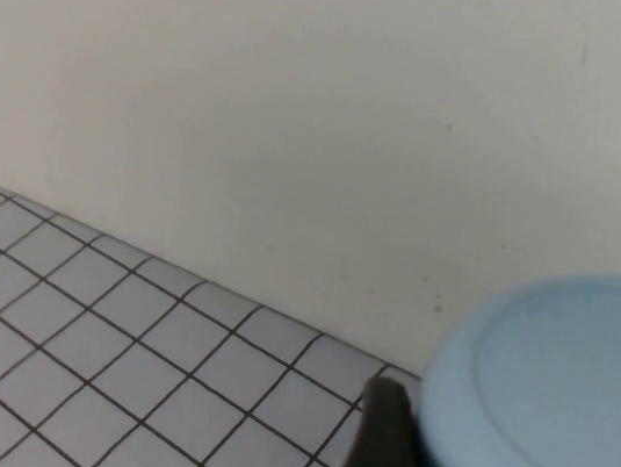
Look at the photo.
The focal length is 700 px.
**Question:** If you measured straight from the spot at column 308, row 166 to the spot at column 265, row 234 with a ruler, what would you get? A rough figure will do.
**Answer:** About 7 cm

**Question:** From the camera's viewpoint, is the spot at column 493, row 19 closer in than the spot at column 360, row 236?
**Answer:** Yes

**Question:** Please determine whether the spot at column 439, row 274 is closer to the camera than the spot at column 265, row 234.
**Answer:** Yes

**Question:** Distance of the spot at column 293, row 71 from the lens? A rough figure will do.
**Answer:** About 30 cm

